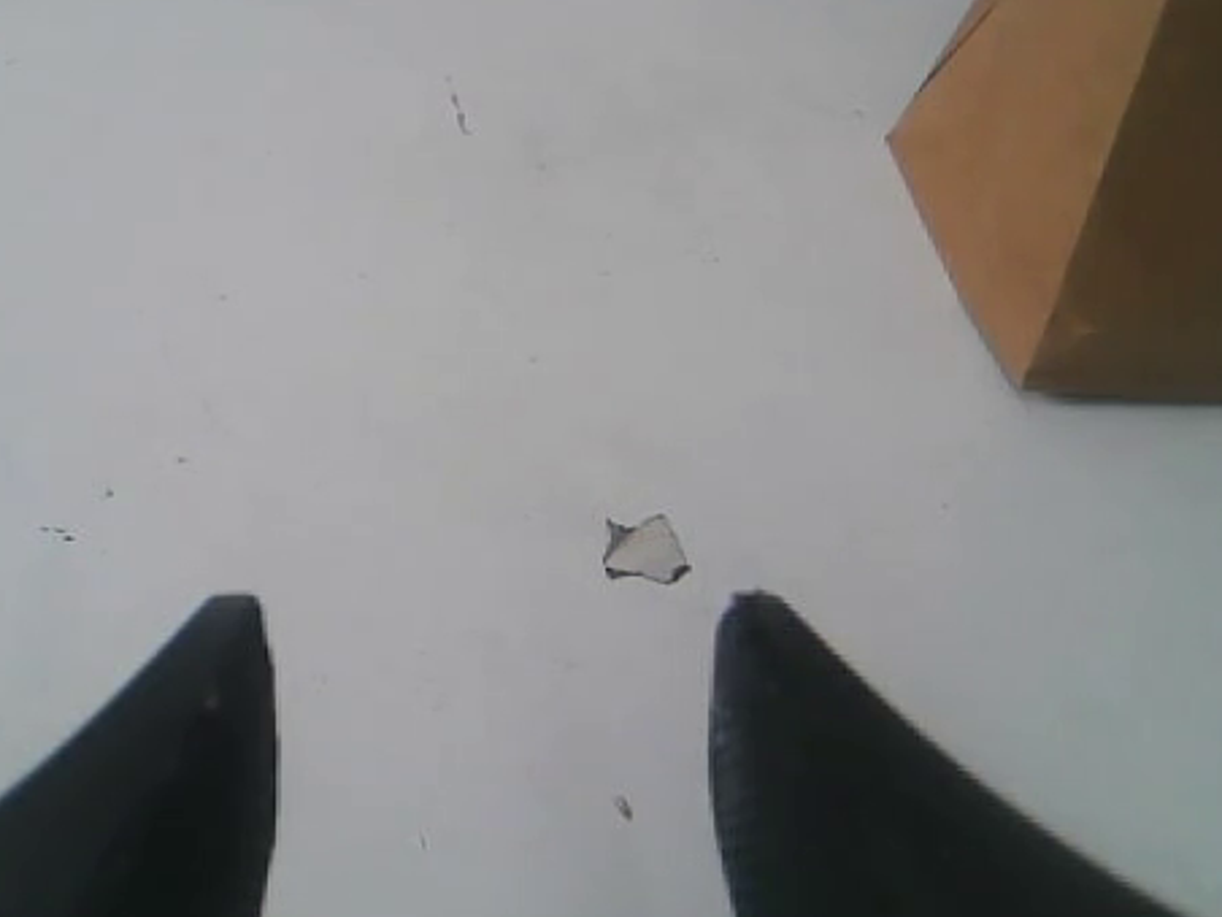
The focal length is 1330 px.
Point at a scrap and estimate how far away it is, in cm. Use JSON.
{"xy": [644, 545], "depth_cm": 34.3}
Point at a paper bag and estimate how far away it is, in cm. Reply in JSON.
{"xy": [1147, 101], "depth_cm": 34.4}
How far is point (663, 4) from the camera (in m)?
0.58
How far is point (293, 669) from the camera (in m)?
0.31
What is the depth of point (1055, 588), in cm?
33.9
